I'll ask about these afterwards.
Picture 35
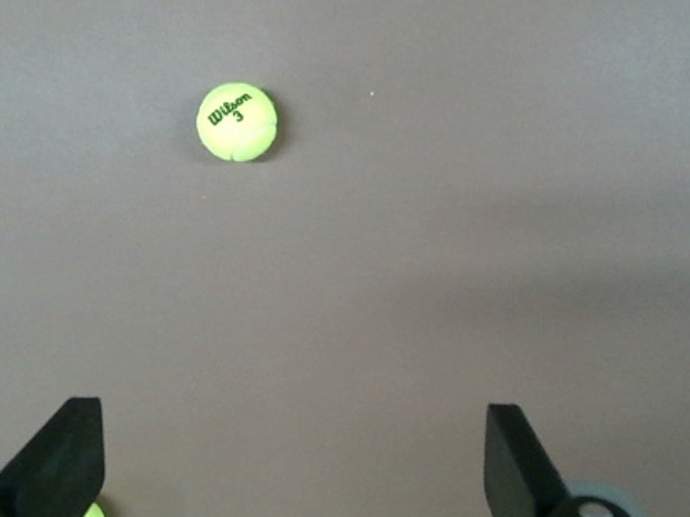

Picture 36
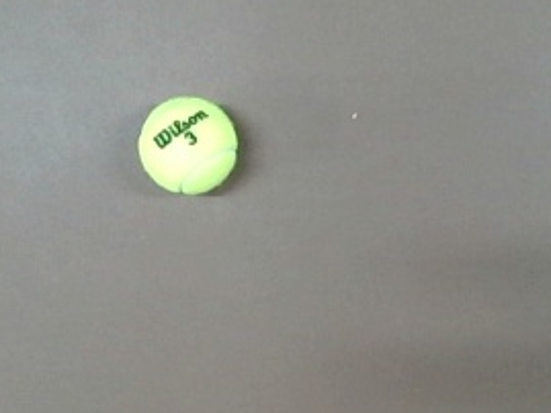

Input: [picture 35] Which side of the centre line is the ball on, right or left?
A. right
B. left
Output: B. left
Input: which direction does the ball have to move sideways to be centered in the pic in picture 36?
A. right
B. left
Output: A. right
